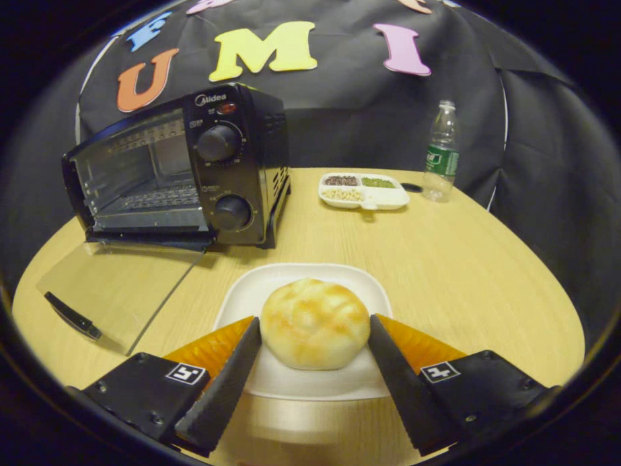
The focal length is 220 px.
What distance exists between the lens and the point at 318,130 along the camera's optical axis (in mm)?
572

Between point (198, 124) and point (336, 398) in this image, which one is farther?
point (198, 124)

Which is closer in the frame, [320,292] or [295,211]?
[320,292]

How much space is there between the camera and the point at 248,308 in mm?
170

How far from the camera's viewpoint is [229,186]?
200 millimetres

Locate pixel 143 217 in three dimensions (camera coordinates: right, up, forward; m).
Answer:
(-0.253, 0.029, 0.251)

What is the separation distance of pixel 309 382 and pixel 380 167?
2.189 ft

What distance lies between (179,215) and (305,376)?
0.810 ft

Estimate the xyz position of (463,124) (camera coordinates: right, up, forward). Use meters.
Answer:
(0.532, 0.434, 0.512)

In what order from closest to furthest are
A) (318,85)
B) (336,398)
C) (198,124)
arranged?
(336,398)
(198,124)
(318,85)

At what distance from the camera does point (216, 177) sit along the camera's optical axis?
0.191m

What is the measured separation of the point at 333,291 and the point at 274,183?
183 mm

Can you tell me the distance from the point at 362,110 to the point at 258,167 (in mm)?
526

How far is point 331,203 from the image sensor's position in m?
0.344

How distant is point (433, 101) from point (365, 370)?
2.612ft

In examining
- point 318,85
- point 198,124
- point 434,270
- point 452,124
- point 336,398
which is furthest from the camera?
point 318,85

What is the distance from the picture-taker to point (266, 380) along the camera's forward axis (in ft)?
0.361

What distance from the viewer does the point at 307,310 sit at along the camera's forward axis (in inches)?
4.77

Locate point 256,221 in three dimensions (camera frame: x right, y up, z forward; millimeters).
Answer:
(-59, 14, 229)

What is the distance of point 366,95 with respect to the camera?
0.502 m

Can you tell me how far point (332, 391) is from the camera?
10.2 cm

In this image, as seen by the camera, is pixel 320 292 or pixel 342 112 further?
pixel 342 112

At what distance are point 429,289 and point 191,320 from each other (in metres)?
0.232
